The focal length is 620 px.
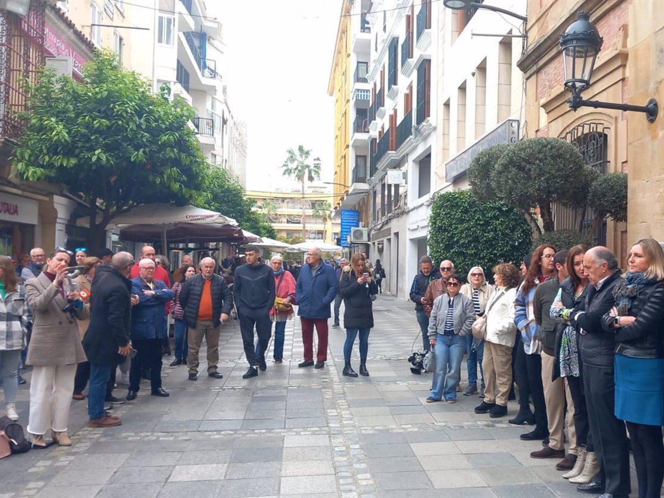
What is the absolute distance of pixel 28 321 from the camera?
6692 mm

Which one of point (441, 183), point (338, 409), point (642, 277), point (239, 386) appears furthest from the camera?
point (441, 183)

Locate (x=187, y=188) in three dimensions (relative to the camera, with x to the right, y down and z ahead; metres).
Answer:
(-3.27, -1.38, 13.99)

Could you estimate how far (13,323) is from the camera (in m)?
6.31

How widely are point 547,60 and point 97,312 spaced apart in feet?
30.0

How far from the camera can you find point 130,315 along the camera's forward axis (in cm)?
685

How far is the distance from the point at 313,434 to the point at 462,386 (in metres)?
3.04

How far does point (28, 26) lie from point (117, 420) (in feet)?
32.5

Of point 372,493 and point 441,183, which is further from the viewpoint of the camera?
point 441,183

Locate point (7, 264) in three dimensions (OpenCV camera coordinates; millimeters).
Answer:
(-3313, 161, 6325)

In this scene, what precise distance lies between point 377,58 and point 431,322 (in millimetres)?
29450

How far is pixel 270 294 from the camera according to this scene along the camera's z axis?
9471 millimetres

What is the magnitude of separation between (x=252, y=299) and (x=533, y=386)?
4.68 m

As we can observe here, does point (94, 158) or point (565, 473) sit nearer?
point (565, 473)

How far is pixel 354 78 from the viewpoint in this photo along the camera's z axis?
138 ft

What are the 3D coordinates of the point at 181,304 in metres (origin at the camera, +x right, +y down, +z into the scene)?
(-2.25, 0.83, 9.20)

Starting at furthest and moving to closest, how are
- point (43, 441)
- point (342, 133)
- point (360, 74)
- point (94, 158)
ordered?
point (342, 133) → point (360, 74) → point (94, 158) → point (43, 441)

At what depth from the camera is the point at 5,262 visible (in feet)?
20.7

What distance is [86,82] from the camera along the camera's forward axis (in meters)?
13.5

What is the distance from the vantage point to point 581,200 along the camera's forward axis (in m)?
8.58

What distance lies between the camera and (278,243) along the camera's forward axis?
24709mm

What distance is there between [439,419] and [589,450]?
2181mm

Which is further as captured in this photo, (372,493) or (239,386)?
(239,386)
